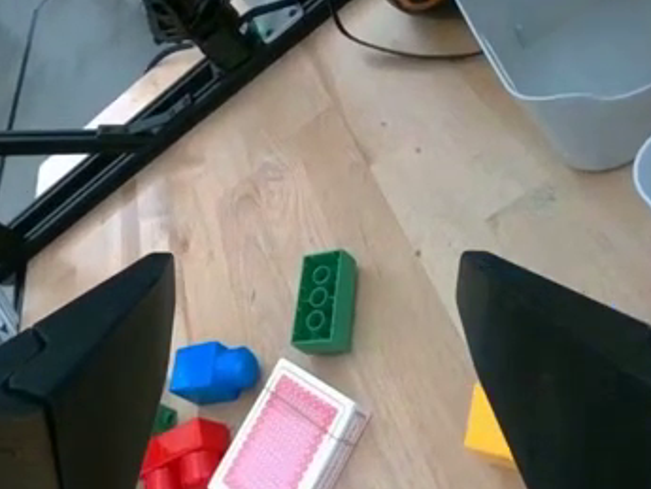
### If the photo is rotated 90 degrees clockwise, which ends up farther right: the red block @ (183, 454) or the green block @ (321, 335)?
the green block

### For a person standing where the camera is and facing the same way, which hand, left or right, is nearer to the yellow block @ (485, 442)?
right

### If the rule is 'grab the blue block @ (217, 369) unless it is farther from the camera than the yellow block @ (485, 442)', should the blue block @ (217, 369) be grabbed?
no

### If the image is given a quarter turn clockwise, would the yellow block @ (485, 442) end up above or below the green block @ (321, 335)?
below

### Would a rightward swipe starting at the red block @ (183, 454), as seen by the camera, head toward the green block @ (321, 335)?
yes

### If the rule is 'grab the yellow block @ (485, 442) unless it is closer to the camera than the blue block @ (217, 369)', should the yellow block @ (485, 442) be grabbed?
no

